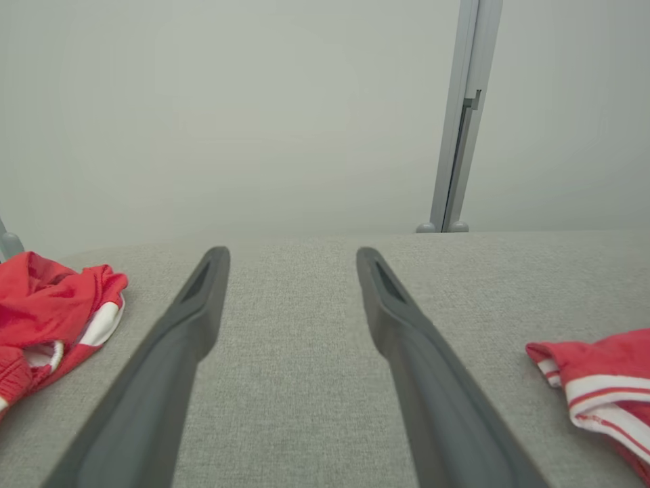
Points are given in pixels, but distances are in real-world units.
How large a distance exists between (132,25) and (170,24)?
0.067 meters

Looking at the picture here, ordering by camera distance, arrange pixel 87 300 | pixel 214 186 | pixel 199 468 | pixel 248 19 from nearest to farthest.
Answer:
1. pixel 199 468
2. pixel 87 300
3. pixel 248 19
4. pixel 214 186

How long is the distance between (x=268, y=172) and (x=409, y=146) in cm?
27.9

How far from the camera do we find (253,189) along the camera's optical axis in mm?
673

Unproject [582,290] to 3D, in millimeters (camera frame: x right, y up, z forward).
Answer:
(228, -41, 304)

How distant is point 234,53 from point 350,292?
48.0 centimetres

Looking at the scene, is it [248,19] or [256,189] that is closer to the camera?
[248,19]

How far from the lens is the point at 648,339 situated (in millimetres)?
207

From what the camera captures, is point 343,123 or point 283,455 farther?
point 343,123

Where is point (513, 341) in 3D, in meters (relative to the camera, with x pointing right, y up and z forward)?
(0.137, -0.071, 0.250)

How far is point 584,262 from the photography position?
0.349 meters

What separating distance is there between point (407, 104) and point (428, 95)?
0.039m

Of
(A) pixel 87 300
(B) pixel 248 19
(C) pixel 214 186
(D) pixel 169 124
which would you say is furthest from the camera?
(C) pixel 214 186

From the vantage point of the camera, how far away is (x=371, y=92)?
590mm

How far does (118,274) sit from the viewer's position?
302 mm

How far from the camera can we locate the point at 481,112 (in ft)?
2.015

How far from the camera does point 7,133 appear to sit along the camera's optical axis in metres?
0.601

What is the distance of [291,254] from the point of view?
0.382 meters

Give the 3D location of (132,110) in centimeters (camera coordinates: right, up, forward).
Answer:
(-36.2, 25.2, 59.0)

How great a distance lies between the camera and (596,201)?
2.305 ft

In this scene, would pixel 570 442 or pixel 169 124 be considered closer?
pixel 570 442

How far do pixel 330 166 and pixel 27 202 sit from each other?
0.673 m

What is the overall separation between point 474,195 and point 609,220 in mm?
304
